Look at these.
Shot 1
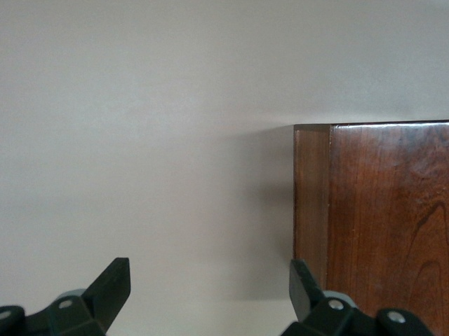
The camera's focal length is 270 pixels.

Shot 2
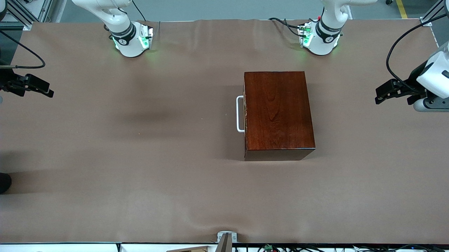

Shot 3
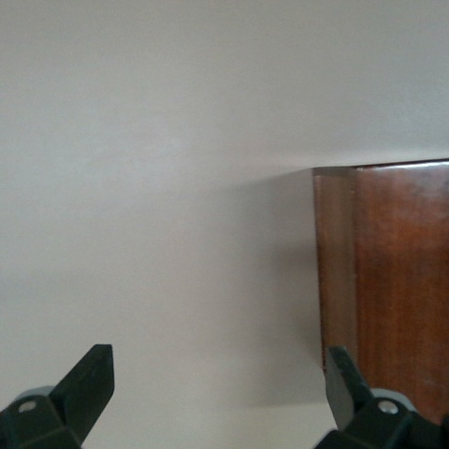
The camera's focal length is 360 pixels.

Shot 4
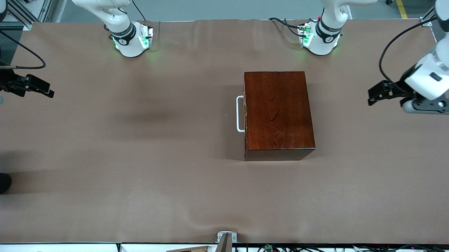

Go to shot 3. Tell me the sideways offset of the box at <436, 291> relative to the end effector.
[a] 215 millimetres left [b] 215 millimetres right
[b] 215 millimetres right
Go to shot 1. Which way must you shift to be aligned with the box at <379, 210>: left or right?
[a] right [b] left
[a] right
